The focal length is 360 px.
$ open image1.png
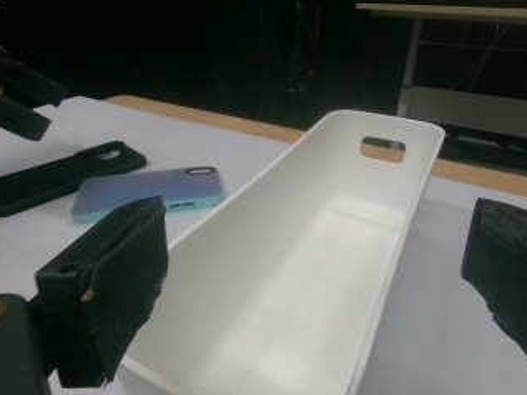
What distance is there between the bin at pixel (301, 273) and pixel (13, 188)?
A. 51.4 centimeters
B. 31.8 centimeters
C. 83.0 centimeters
B
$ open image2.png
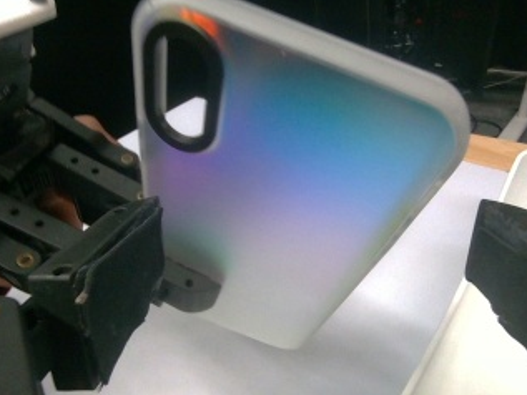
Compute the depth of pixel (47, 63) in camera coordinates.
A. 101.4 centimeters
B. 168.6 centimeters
A
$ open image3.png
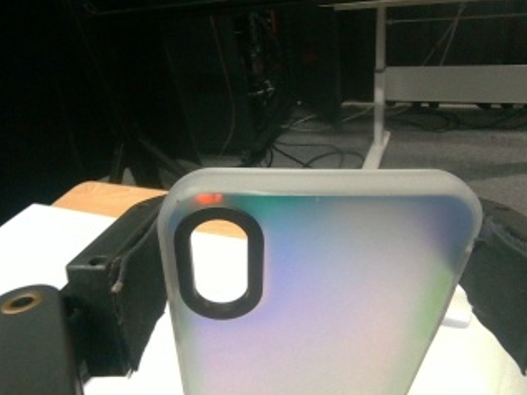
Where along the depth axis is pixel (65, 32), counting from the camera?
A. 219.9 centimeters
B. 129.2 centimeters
B
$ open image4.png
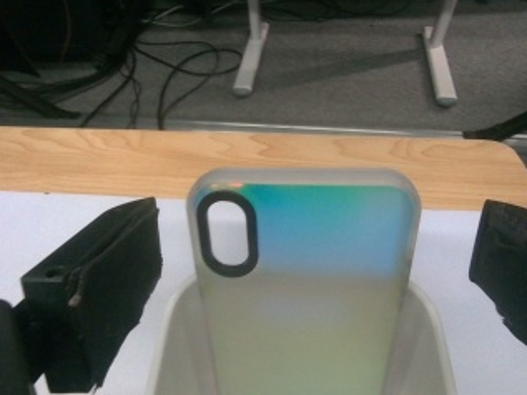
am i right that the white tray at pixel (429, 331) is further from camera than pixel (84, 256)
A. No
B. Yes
B
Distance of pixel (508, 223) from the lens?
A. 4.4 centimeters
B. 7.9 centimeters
B
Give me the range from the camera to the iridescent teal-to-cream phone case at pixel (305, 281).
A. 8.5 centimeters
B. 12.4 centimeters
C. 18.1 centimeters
B
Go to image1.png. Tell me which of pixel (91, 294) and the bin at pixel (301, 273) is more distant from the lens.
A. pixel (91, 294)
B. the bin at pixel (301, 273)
B
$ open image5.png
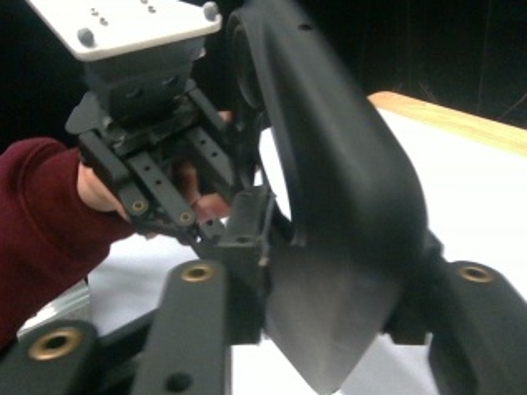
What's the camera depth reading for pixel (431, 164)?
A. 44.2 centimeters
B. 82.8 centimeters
A
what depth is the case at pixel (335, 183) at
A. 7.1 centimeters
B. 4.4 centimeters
A
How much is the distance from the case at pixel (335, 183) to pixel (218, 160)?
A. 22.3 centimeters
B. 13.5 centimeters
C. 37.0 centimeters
B
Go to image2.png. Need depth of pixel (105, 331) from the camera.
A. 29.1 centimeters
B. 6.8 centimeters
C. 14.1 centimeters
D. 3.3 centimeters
B
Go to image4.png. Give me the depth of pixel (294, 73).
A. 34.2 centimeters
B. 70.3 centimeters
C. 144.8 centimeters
C
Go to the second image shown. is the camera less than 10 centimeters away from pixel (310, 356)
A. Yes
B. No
B
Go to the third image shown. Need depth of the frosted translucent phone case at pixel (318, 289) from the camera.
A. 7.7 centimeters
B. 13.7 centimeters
A
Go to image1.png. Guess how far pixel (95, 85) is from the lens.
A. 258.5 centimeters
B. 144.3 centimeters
B
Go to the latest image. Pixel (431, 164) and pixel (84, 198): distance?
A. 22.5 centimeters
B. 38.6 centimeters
B
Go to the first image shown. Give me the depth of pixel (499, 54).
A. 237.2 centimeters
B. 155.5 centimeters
B
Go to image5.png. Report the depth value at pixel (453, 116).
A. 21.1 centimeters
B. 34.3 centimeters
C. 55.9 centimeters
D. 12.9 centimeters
C
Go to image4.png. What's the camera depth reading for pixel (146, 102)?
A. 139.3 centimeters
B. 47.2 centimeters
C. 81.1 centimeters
A
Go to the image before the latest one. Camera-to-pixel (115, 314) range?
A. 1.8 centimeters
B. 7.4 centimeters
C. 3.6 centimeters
B
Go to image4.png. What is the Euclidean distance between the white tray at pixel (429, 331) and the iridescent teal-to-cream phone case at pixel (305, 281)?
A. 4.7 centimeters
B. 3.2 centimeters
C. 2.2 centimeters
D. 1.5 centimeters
A
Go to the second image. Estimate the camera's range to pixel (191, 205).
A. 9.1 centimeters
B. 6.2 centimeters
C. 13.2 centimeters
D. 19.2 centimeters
C
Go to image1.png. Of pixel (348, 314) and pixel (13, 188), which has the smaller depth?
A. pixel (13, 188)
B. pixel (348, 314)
B
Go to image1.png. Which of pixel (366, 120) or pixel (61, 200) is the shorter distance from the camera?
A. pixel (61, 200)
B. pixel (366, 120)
B
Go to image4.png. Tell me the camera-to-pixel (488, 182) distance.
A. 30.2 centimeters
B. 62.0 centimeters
A
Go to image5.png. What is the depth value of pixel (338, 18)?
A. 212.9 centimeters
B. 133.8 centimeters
B
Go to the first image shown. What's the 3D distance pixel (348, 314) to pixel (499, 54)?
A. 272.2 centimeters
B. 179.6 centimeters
B
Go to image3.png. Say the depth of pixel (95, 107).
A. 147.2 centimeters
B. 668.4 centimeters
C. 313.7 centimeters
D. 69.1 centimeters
A
